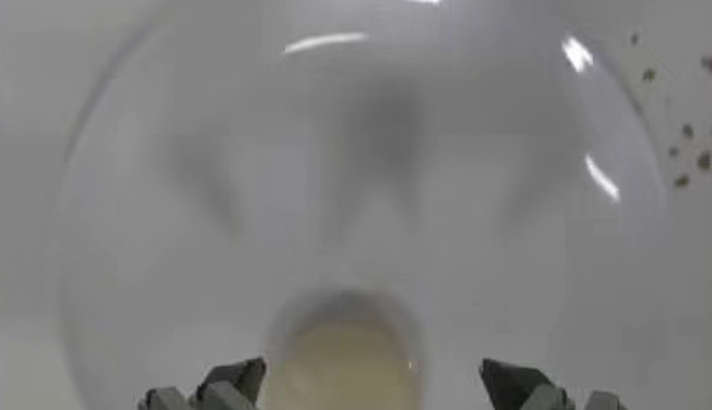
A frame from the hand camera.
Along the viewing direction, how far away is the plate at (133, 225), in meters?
0.289 m

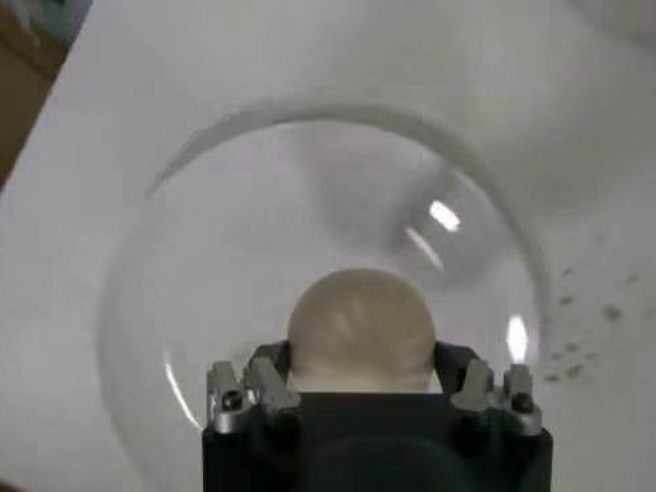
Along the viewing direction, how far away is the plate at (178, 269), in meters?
0.322 m

